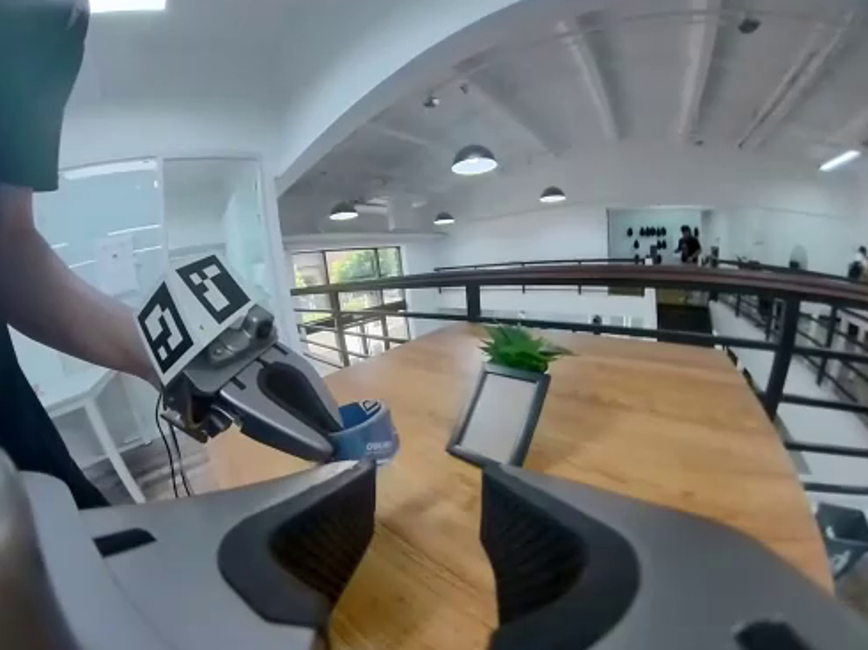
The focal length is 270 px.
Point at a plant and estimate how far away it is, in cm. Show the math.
Pixel: (512, 346)
Opposite edges: (487, 341), (558, 355)
Apparent span = sqrt((558 - 487)**2 + (355 - 341)**2) = 72 px
True span ~ 11.8 cm
Distance = focal length * true span / apparent span = 270 * 11.8 / 72 = 44.2 cm
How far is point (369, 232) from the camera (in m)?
5.269
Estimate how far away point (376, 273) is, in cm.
624.6
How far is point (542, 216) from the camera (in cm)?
515.4
